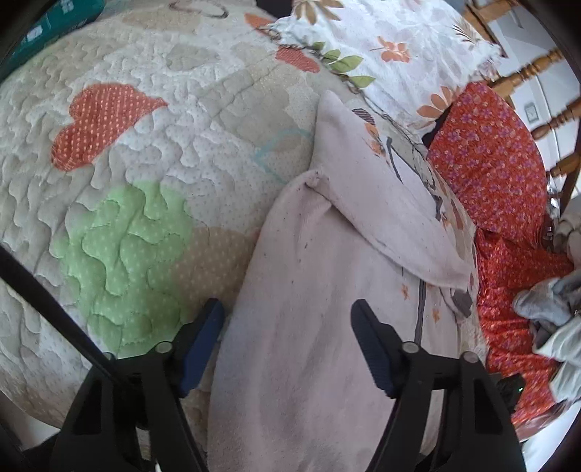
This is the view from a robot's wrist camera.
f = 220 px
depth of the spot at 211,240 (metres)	0.127
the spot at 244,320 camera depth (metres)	0.122
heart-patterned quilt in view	Yes.
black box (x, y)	Not visible.
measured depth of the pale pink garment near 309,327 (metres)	0.147
